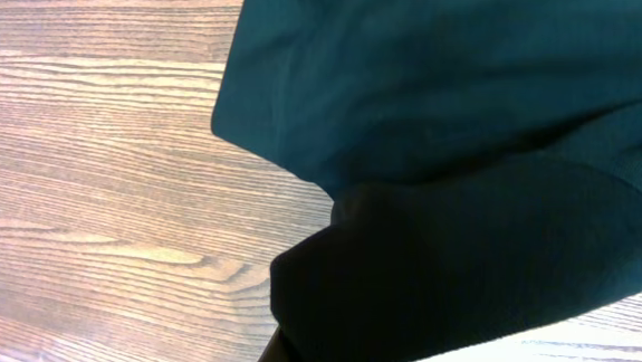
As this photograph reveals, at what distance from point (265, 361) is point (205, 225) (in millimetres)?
266

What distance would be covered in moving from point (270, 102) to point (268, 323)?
7.37 inches

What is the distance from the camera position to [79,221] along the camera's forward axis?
1.154 feet

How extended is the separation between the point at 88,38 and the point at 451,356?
1.289 ft

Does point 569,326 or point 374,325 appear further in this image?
point 569,326

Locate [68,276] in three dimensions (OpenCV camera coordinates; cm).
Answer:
(-25.8, 9.8, 37.1)

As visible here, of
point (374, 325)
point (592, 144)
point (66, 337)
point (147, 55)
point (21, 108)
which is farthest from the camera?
point (66, 337)

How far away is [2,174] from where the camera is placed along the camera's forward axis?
369mm

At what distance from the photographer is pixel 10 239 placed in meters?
0.39

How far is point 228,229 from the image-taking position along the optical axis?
307 millimetres

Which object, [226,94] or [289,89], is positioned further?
[226,94]

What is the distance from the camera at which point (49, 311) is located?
389mm

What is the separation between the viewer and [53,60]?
32.3cm

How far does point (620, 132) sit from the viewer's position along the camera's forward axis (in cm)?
18.2

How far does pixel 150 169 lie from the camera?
31.7cm

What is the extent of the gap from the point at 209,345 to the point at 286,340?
1.023ft

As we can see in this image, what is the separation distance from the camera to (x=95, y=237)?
35.0 cm

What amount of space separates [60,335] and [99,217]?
159mm

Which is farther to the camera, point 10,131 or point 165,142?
point 10,131

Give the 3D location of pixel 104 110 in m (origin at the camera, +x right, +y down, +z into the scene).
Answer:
(-0.189, -0.062, 0.318)

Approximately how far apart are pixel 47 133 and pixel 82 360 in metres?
0.24

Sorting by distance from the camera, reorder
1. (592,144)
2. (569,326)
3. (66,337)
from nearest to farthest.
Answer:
(592,144) → (569,326) → (66,337)

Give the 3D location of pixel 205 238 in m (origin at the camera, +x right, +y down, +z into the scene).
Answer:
(-0.099, 0.050, 0.315)
